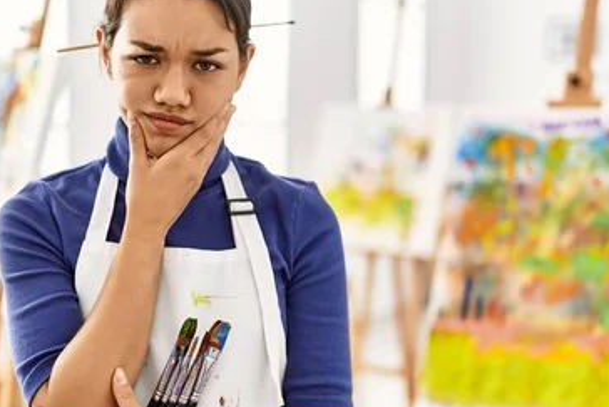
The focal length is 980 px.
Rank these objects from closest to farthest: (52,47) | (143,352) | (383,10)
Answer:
(143,352) → (52,47) → (383,10)

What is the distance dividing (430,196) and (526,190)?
1.58m

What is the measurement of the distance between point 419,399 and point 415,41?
4349mm

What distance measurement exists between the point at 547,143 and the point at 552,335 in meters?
0.44

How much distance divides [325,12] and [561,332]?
130 inches

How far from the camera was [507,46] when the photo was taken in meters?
6.49

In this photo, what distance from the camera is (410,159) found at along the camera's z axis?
3.86 m

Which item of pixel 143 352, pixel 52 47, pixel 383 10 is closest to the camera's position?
pixel 143 352

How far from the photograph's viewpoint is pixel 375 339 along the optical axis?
566cm

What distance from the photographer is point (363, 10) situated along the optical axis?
571cm

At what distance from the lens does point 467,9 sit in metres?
6.63

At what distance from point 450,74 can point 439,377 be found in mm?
4626

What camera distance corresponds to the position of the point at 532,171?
7.34ft

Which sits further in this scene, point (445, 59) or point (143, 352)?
point (445, 59)

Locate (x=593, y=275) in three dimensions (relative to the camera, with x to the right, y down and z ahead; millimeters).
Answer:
(619, 155, 2105)

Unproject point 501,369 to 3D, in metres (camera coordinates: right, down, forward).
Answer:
(0.43, 0.36, 2.13)

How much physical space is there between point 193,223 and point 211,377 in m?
0.17

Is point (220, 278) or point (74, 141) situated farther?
point (74, 141)

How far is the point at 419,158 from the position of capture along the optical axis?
12.7ft

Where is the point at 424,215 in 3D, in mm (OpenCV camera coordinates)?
(464, 46, 3801)

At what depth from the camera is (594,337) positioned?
2.06 meters

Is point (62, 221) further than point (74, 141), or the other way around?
point (74, 141)

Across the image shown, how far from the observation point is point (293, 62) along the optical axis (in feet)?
16.2
